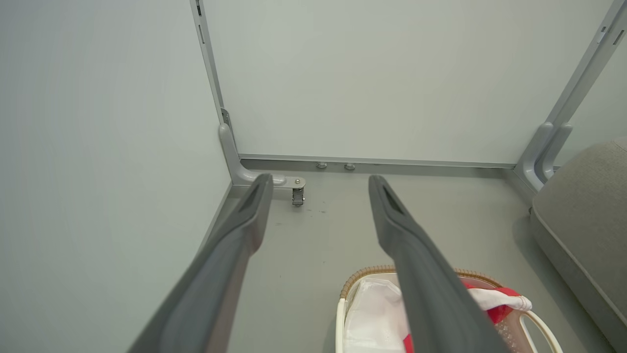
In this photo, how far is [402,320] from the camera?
42.9cm

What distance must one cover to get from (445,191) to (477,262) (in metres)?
0.252

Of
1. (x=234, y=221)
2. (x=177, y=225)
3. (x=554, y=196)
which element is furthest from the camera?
(x=554, y=196)

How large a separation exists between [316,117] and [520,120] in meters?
0.602

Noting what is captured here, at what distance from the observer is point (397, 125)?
703 millimetres

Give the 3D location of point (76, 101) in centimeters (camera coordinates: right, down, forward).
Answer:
(-24.1, -6.8, 23.0)

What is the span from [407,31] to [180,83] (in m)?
0.505

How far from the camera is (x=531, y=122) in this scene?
683 mm

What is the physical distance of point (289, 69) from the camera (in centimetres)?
61.1

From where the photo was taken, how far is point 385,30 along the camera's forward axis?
0.551m

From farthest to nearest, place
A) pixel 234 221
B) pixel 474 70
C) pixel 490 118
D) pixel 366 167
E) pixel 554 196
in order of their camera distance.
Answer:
1. pixel 366 167
2. pixel 490 118
3. pixel 474 70
4. pixel 554 196
5. pixel 234 221

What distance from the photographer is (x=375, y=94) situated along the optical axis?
2.125 ft

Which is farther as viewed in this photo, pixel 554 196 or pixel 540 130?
pixel 540 130

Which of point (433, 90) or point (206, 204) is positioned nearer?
point (206, 204)

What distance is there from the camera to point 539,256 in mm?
591

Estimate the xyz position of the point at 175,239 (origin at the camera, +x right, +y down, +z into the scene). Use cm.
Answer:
(-24.5, 12.7, 41.8)

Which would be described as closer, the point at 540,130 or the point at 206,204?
the point at 206,204

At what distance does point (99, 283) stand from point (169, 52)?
34.0 cm

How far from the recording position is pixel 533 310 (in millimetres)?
489

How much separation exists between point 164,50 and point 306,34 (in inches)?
12.57

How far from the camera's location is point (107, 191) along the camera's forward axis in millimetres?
273

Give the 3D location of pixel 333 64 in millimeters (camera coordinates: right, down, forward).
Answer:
(50, -262, 601)

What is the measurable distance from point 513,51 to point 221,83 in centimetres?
74.6
